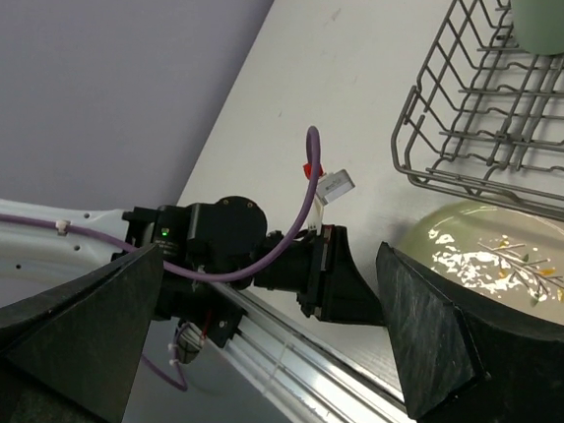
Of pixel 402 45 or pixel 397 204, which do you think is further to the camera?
pixel 402 45

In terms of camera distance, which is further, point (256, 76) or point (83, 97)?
point (256, 76)

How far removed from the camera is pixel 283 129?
69.9 cm

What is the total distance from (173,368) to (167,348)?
43 mm

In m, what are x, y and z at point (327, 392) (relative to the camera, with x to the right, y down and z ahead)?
(0.053, 0.212, 0.456)

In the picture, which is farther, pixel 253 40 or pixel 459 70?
pixel 253 40

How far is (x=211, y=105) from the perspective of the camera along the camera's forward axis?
0.92 metres

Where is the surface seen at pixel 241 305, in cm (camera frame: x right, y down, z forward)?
(-6.3, 14.7, 60.7)

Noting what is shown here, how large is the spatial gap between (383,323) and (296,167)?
0.30 meters

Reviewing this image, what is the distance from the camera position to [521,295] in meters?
0.36

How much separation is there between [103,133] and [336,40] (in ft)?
1.62

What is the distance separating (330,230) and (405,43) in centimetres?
35.0

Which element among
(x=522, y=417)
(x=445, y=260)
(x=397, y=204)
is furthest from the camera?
(x=397, y=204)

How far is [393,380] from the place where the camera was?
41.1 centimetres

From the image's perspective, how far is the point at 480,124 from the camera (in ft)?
1.45

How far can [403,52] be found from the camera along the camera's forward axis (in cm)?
56.8

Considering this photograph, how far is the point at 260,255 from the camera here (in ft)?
1.18

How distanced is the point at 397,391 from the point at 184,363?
0.38m

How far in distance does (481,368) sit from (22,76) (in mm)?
834

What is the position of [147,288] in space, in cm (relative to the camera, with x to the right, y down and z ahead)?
(-4.7, 2.7, 13.4)

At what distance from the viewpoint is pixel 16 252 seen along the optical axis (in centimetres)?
36.6

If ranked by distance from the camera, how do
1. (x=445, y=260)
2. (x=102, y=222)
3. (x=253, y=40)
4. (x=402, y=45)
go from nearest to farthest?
(x=102, y=222), (x=445, y=260), (x=402, y=45), (x=253, y=40)

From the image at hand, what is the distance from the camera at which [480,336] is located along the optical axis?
71mm
